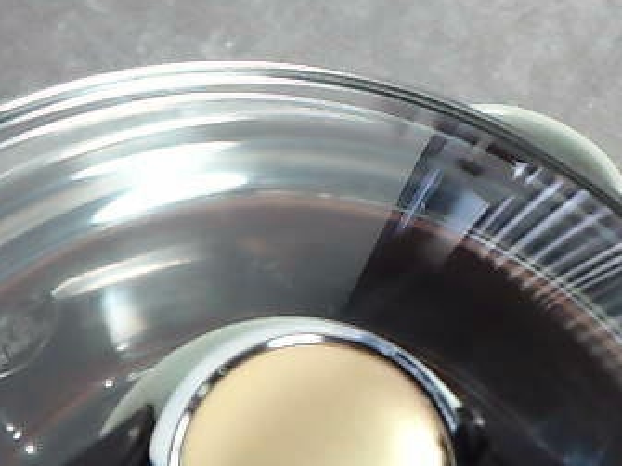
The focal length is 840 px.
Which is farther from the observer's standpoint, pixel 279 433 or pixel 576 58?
pixel 576 58

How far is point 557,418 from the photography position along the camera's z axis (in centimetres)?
19.1

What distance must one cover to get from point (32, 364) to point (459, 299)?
99 millimetres

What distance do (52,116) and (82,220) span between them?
0.024 meters

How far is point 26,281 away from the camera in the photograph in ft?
0.610

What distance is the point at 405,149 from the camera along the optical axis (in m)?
0.202

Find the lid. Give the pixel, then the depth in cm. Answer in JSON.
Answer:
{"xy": [75, 260], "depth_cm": 19.0}

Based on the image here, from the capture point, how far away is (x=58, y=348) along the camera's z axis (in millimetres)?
191

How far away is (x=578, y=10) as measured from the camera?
46.3 cm

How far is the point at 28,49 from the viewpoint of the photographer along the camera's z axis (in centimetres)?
41.6

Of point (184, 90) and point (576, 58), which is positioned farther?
point (576, 58)

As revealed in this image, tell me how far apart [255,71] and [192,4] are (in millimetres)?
259

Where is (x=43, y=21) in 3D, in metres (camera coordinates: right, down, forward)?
(-0.134, -0.106, 0.427)

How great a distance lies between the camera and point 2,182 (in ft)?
0.606

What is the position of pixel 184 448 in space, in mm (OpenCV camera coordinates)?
(-16, 28, 108)

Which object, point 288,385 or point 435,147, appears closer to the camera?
point 288,385

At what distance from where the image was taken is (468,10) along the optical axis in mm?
457

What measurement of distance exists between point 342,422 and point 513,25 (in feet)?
1.261
